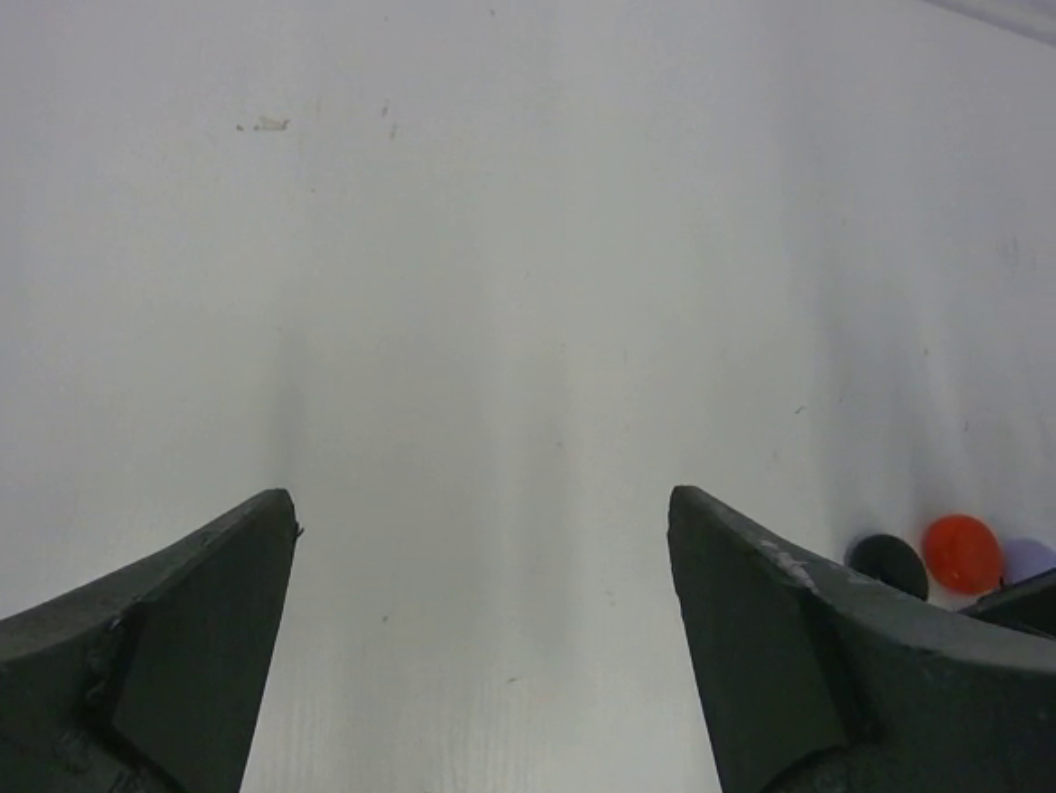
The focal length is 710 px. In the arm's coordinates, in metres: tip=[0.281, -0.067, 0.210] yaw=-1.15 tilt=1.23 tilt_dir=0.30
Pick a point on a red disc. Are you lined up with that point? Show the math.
Red disc: at (961, 548)
Spot straight below the gripper: (353, 586)
Gap right in the image ≈ 0.360 m
Gap up in the image ≈ 0.026 m
Image right, in the arm's axes = (cos(yaw), sin(yaw)) = (cos(-1.15), sin(-1.15)) = (0.408, -0.913)
Image up, in the arm's axes = (-sin(yaw), cos(yaw)) = (0.913, 0.408)
Move = gap right × image right + gap up × image up = 0.360 × (0.408, -0.913) + 0.026 × (0.913, 0.408) = (0.171, -0.318) m
Goal = tip + move = (0.281, -0.067) + (0.171, -0.318) = (0.452, -0.385) m
Length of the move = √(0.171² + (-0.318)²) = 0.361 m
Lined up (within 0.02 m)? 0.361 ≥ 0.02, so no
